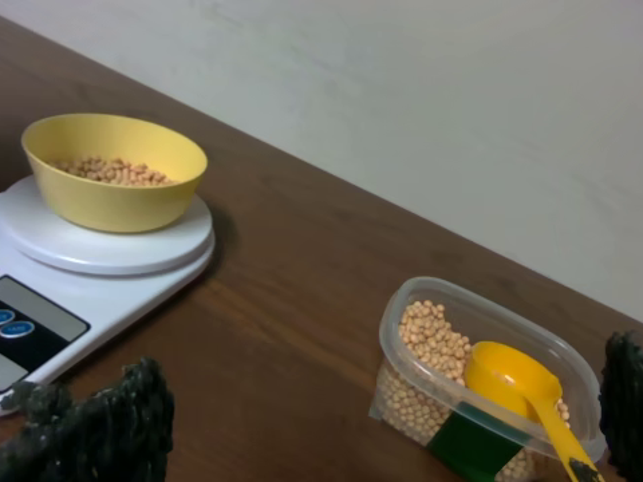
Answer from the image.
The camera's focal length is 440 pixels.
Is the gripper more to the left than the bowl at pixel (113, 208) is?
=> No
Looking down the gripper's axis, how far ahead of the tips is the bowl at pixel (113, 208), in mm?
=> About 198 mm
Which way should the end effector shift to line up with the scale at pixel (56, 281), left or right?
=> Left
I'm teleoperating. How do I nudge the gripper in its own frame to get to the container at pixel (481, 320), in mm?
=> Right 87 mm, down 136 mm, forward 223 mm
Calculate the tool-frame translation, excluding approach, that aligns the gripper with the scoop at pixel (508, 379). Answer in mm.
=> Right 89 mm, down 132 mm
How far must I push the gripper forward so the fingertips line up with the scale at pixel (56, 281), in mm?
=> About 165 mm
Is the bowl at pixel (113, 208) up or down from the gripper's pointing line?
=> Down
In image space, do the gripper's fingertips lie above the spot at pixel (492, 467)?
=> Yes
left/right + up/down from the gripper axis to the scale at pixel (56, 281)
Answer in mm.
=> Left 202 mm, down 68 mm
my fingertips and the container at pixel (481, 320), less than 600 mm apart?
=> Yes
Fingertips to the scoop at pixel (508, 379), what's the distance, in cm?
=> About 21.9 cm
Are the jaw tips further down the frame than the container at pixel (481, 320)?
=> Yes
